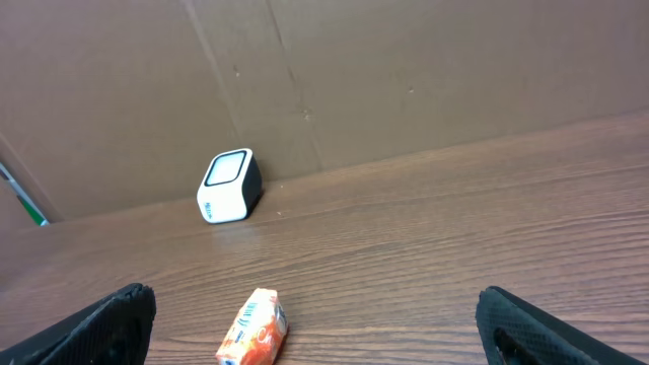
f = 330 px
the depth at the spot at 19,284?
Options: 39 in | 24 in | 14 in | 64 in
24 in
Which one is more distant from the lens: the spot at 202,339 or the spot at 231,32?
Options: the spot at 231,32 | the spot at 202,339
the spot at 231,32
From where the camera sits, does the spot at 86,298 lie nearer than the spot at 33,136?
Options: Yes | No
Yes
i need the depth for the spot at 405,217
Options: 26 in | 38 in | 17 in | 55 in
17 in
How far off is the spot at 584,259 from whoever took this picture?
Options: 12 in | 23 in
12 in
